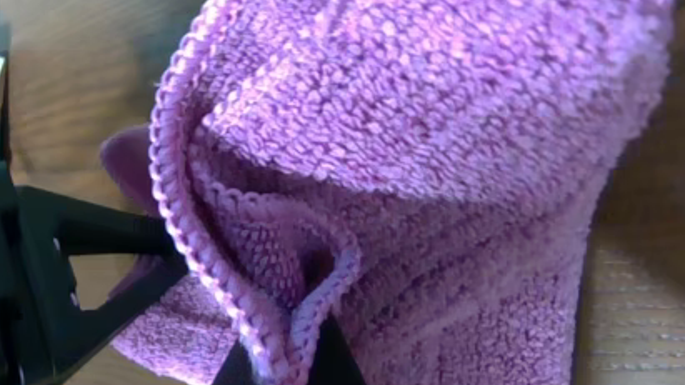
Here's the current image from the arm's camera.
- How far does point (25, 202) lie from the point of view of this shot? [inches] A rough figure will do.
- ~7in.
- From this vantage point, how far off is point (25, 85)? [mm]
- ~353mm.
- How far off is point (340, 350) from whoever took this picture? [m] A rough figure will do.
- ~0.08m.
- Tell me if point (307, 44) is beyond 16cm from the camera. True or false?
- False.
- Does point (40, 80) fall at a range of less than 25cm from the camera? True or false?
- False.
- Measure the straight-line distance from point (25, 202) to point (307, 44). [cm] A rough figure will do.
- ~13cm.
